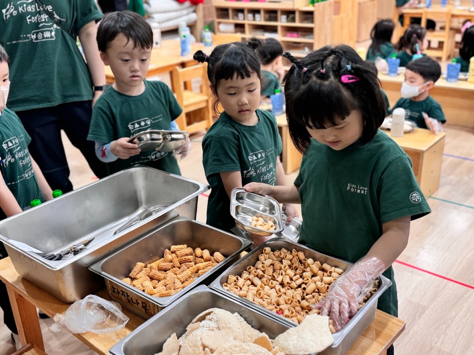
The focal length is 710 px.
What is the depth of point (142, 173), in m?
2.07
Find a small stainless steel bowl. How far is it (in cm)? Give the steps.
Location: (256, 209)
Edges: (230, 198), (284, 226)
Size in the image = √((284 − 230)² + (226 − 198)²) = 61 px
True size ≈ 14.5 cm
Depth = focal length × true size / size in the image = 710 × 14.5 / 61 = 168.8 cm
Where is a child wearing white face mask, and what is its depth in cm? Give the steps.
Location: (421, 94)
Edges: (418, 58), (423, 128)
Size in the image = √((423 − 418)² + (128 − 58)²) = 70 px
True size ≈ 33.9 cm
Depth = focal length × true size / size in the image = 710 × 33.9 / 70 = 343.8 cm
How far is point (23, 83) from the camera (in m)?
2.38
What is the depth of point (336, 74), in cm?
143.5
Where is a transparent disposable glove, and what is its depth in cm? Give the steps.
Location: (349, 291)
Edges: (329, 316), (376, 258)
Size in the image = √((376 − 329)² + (316 − 258)²) = 75 px
True size ≈ 15.1 cm
Depth = focal length × true size / size in the image = 710 × 15.1 / 75 = 142.9 cm
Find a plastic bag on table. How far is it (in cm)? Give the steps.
Location: (90, 316)
Edges: (54, 321), (128, 317)
Size in the image = √((128 − 54)² + (321 − 317)²) = 74 px
True size ≈ 16.1 cm
Depth = focal length × true size / size in the image = 710 × 16.1 / 74 = 154.5 cm
